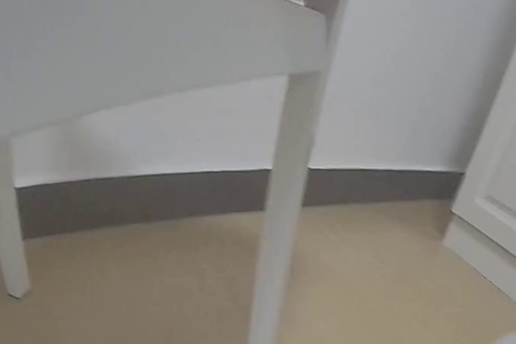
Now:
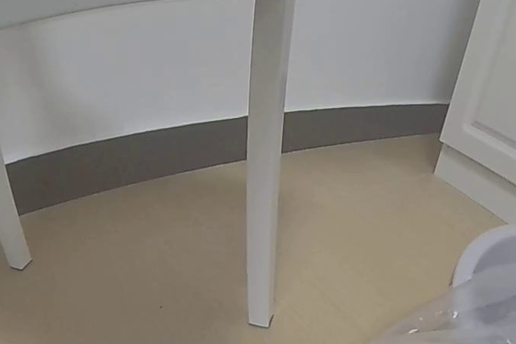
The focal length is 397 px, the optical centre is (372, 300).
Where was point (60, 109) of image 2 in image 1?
[80, 140]
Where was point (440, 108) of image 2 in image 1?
[454, 176]
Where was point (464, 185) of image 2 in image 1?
[471, 258]
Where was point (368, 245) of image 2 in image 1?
[372, 313]
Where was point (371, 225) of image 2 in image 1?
[376, 292]
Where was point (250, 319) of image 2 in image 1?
out of view
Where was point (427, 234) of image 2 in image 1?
[431, 306]
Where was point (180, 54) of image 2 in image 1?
[205, 101]
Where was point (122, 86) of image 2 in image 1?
[144, 125]
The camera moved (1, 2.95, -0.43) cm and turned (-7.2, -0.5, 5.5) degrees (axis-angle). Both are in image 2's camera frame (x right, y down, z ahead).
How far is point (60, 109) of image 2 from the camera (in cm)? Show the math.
Same point in image 1: (80, 140)
Lens distortion: too large to triangulate
Depth ≈ 47.7 cm
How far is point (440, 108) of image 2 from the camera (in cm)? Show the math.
Same point in image 1: (454, 176)
Lens distortion: too large to triangulate
Depth ≈ 105.0 cm
